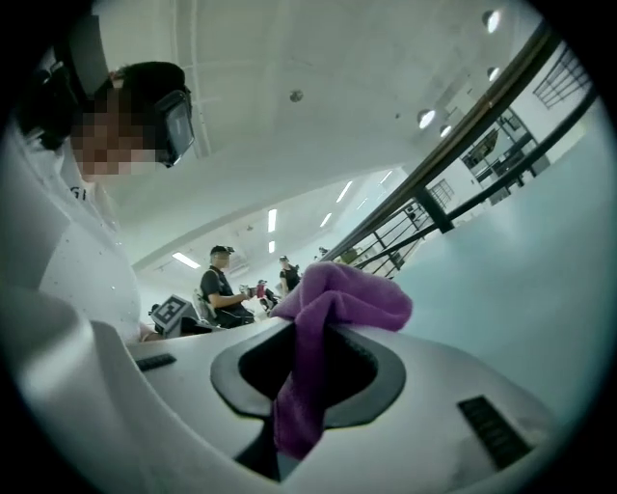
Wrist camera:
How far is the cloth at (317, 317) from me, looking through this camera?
~0.10 m
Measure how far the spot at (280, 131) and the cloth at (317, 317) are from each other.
~3.30 m
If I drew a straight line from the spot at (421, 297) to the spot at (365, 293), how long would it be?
~0.22 m
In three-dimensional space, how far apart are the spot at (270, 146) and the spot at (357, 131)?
~2.21 m
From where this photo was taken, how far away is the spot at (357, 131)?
~2.95 m
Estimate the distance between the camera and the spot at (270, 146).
~2.29 m
